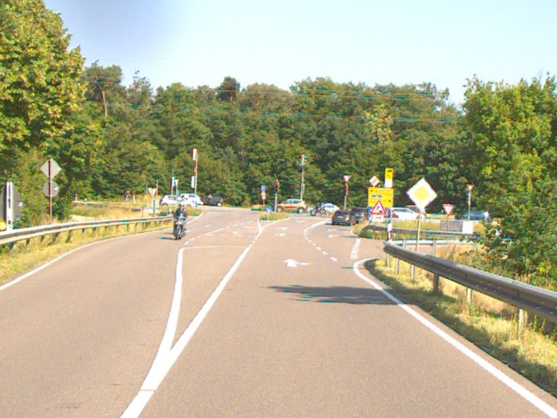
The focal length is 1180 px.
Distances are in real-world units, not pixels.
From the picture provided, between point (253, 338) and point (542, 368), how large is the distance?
4107mm

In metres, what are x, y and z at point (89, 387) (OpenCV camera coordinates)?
(-1.63, 1.46, 10.19)

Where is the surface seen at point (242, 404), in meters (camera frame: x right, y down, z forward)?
(-0.29, 1.49, 9.43)

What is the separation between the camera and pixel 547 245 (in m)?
37.1

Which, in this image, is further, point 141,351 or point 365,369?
point 141,351

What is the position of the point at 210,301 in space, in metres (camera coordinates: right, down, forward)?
(-1.14, 1.49, 19.78)

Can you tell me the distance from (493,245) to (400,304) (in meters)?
19.4

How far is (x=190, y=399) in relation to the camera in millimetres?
9684

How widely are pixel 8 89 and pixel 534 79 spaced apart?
37997 millimetres

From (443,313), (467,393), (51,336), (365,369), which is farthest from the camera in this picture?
(443,313)

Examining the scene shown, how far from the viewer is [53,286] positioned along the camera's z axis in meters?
22.9

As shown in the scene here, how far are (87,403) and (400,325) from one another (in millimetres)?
7716

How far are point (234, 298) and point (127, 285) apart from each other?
3.40 m

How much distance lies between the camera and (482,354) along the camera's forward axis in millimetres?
13060

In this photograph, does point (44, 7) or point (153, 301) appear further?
point (44, 7)

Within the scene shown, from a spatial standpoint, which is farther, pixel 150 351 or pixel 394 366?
pixel 150 351

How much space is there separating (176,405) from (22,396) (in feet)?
4.33

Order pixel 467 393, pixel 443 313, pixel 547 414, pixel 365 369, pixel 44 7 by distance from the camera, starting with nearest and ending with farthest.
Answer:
pixel 547 414 < pixel 467 393 < pixel 365 369 < pixel 443 313 < pixel 44 7

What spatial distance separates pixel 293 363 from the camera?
1212cm

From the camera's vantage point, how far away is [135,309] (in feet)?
59.6

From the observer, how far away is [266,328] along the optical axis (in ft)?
51.1

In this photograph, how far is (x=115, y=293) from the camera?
2138cm

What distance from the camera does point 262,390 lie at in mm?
10151
